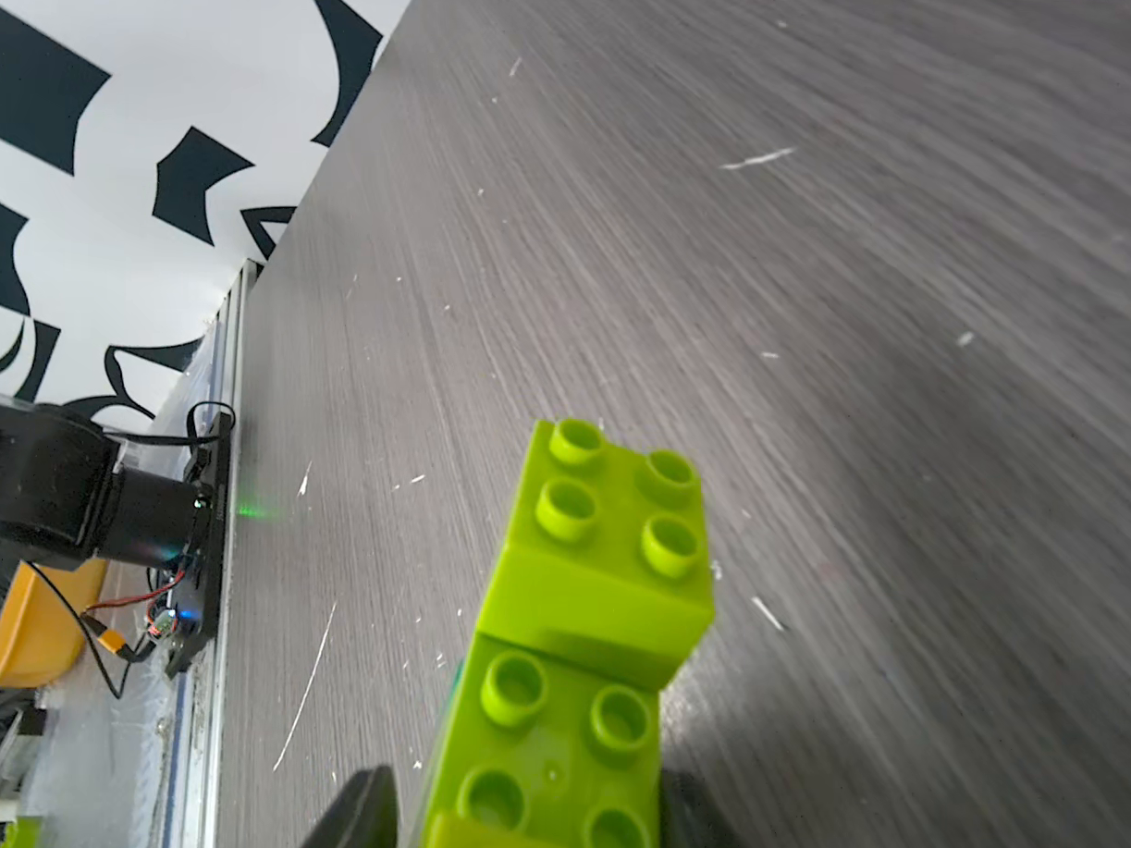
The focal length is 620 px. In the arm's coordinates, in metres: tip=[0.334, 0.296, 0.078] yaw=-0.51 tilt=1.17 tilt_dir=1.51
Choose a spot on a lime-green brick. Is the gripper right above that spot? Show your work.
Lime-green brick: at (546, 762)
Spot straight below the gripper: (750, 808)
Error right in the picture ≈ 0.012 m (measured parallel to the ground, though from here the point appears left of the landing spot)
Error up in the picture ≈ 0.003 m
Picture right, in the arm's axes = (cos(yaw), sin(yaw)) = (cos(-0.51), sin(-0.51)) = (0.873, -0.488)
Picture up, in the arm's axes = (-sin(yaw), cos(yaw)) = (0.488, 0.873)
Move = error right × picture right + error up × picture up = 0.012 × (0.873, -0.488) + 0.003 × (0.488, 0.873) = (0.012, -0.003) m
New position = tip + move = (0.334, 0.296) + (0.012, -0.003) = (0.346, 0.293) m
Distance to move = √(0.012² + (-0.003)²) = 0.012 m
Lined up (within 0.02 m)? 0.012 < 0.02, so yes
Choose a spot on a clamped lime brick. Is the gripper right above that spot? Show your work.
Clamped lime brick: at (596, 489)
Spot straight below the gripper: (750, 808)
Error right in the picture ≈ 0.021 m (measured parallel to the ground, though from here the point appears left of the landing spot)
Error up in the picture ≈ 0.038 m
Picture right, in the arm's axes = (cos(yaw), sin(yaw)) = (cos(-0.51), sin(-0.51)) = (0.873, -0.488)
Picture up, in the arm's axes = (-sin(yaw), cos(yaw)) = (0.488, 0.873)
Move = error right × picture right + error up × picture up = 0.021 × (0.873, -0.488) + 0.038 × (0.488, 0.873) = (0.037, 0.023) m
New position = tip + move = (0.334, 0.296) + (0.037, 0.023) = (0.371, 0.319) m
Distance to move = √(0.037² + 0.023²) = 0.044 m
Lined up (within 0.02 m)? 0.044 ≥ 0.02, so no
